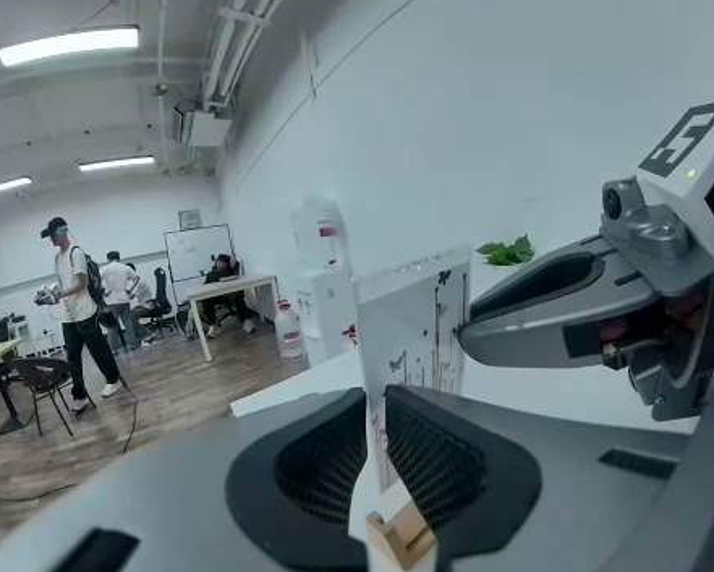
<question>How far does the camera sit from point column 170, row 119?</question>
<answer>approx. 2.46 m</answer>
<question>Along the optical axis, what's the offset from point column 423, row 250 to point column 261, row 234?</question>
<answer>approx. 1.60 m</answer>
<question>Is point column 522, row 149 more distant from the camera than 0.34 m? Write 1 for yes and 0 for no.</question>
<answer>1</answer>
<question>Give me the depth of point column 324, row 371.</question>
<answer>approx. 0.45 m</answer>
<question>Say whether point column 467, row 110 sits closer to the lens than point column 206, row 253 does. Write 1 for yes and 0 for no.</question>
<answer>1</answer>
